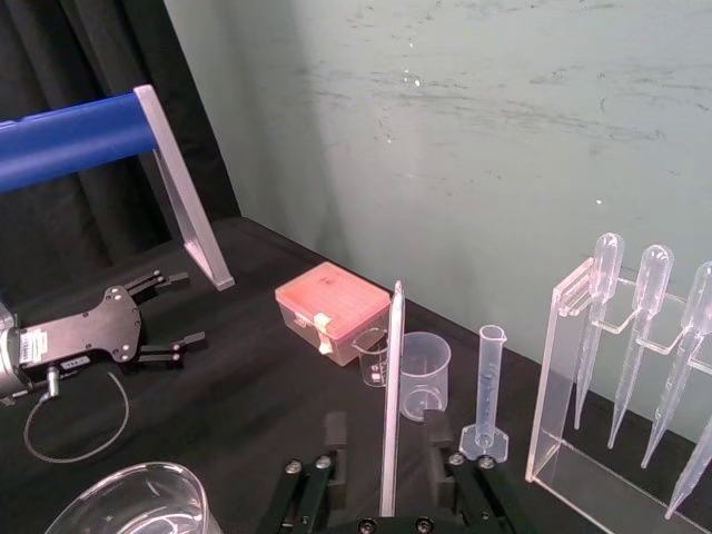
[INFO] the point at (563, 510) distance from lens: 327 millimeters.
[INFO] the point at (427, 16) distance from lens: 656 millimeters.
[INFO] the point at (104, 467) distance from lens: 412 millimeters.
